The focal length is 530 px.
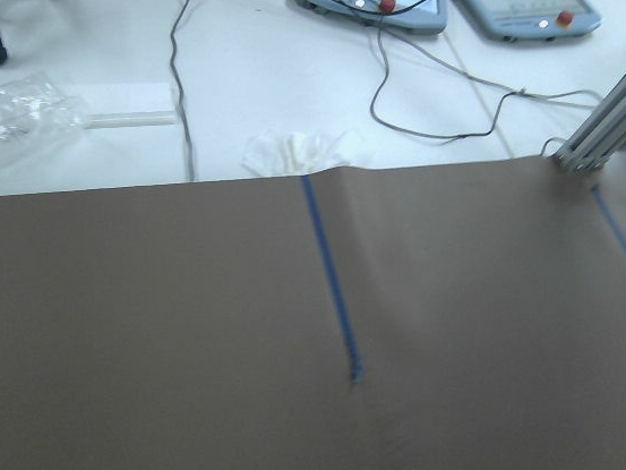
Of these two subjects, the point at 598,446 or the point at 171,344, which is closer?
the point at 171,344

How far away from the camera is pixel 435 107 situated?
900 mm

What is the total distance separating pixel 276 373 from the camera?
49.0 cm

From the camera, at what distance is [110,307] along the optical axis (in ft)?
1.598

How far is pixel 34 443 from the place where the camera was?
0.415 meters

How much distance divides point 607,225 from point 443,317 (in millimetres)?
293

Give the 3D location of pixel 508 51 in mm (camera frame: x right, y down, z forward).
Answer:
(384, -360, 1033)

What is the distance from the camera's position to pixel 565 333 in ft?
1.926

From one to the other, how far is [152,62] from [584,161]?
645 millimetres

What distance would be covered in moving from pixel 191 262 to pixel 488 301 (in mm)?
324

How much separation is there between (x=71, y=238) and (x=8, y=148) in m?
0.231

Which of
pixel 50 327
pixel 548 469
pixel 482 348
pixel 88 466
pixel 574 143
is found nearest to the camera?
pixel 88 466

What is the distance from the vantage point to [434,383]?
521 millimetres

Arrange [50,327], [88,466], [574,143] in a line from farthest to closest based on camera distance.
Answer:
1. [574,143]
2. [50,327]
3. [88,466]

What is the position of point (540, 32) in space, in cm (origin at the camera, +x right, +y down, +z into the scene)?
(45.3, -40.4, 104.6)

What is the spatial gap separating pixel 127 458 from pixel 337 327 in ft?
0.724

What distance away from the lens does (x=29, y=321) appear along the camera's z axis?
0.464 meters

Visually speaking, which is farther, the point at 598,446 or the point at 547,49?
the point at 547,49

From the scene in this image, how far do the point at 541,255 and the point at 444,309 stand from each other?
0.531ft

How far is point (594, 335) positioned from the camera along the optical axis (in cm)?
59.4

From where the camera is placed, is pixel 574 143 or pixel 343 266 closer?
pixel 343 266

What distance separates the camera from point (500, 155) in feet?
2.869

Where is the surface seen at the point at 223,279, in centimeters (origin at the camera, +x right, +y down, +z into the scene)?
(-9.0, 4.4, 52.8)
